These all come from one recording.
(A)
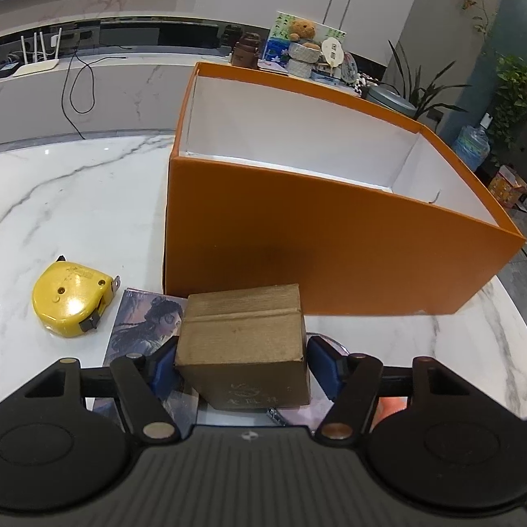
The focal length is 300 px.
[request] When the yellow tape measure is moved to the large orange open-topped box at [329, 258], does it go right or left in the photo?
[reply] right
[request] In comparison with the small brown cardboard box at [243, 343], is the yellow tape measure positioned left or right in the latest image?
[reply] left
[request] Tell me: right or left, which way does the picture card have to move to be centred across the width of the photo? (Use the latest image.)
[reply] right
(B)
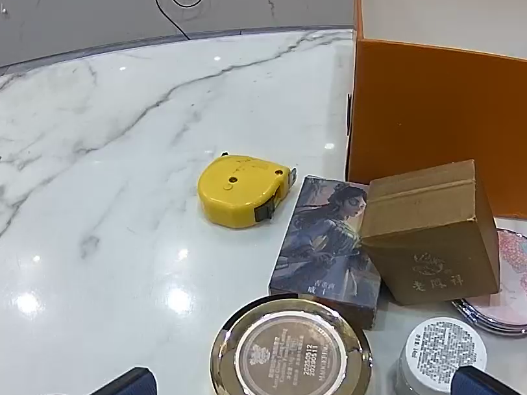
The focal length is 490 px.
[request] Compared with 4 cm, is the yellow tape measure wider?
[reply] yes
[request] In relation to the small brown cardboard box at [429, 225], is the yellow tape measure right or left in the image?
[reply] left
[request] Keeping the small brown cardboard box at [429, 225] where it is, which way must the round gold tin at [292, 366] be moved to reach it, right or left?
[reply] right
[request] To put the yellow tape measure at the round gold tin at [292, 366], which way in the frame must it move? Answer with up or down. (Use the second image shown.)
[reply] down
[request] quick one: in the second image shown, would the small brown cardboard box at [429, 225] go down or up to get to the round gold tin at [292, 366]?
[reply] down
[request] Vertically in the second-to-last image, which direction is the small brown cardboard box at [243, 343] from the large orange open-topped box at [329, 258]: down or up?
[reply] down
